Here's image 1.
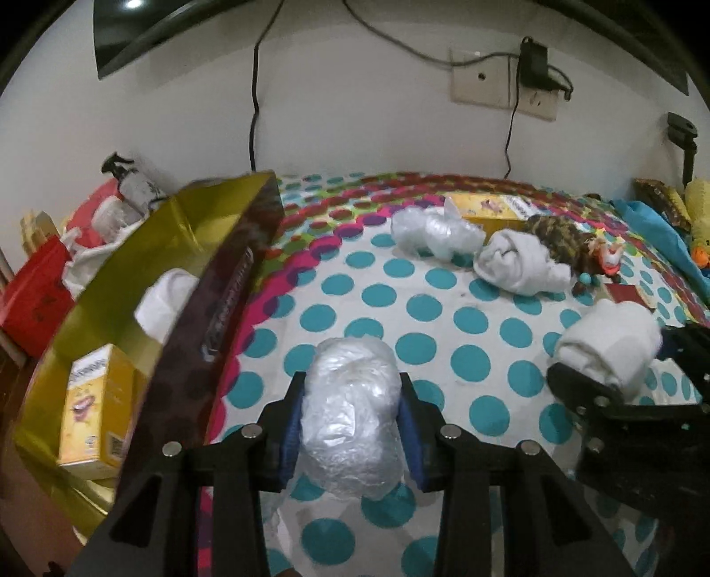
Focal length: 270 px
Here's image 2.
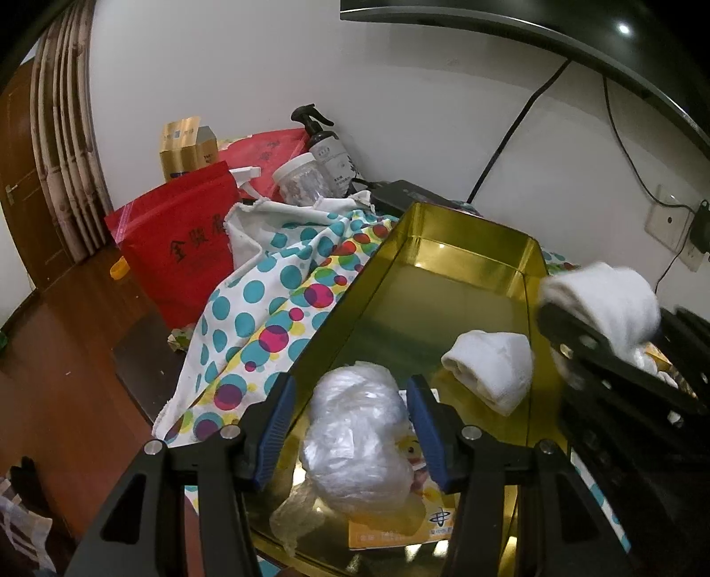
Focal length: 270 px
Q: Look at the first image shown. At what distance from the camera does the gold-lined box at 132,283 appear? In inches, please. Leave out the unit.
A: 8.8
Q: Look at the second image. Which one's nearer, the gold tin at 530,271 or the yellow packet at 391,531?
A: yellow packet
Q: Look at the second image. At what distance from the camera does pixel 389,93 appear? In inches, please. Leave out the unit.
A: 13.3
